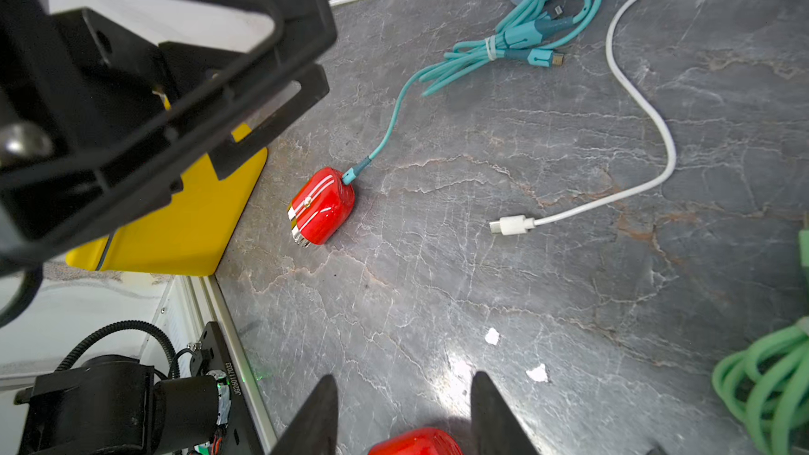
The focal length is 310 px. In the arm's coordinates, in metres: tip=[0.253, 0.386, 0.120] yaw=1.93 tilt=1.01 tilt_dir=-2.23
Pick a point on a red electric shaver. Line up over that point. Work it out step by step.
Red electric shaver: at (322, 206)
Spot straight below the gripper: (524, 370)
Error right in the picture ≈ -0.149 m
Error up in the picture ≈ 0.116 m
Picture right, in the arm's axes = (cos(yaw), sin(yaw)) = (cos(1.93), sin(1.93)) = (-0.352, 0.936)
Picture up, in the arm's axes = (-sin(yaw), cos(yaw)) = (-0.936, -0.352)
Move = error right · picture right + error up · picture up = -0.149 · (-0.352, 0.936) + 0.116 · (-0.936, -0.352) = (-0.056, -0.180) m
New position = tip + move = (0.253, 0.386) + (-0.056, -0.180) = (0.197, 0.206) m
Length of the move = √((-0.056)² + (-0.180)²) = 0.189 m
Lined up to begin with (within 0.02 m)? 0.189 ≥ 0.02, so no
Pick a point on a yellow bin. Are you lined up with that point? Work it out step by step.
Yellow bin: at (177, 230)
Spot straight below the gripper: (524, 370)
Error right in the picture ≈ -0.398 m
Error up in the picture ≈ 0.131 m
Picture right, in the arm's axes = (cos(yaw), sin(yaw)) = (cos(1.93), sin(1.93)) = (-0.352, 0.936)
Picture up, in the arm's axes = (-sin(yaw), cos(yaw)) = (-0.936, -0.352)
Move = error right · picture right + error up · picture up = -0.398 · (-0.352, 0.936) + 0.131 · (-0.936, -0.352) = (0.017, -0.419) m
New position = tip + move = (0.253, 0.386) + (0.017, -0.419) = (0.270, -0.033) m
Length of the move = √(0.017² + (-0.419)²) = 0.419 m
Lined up (within 0.02 m)? 0.419 ≥ 0.02, so no
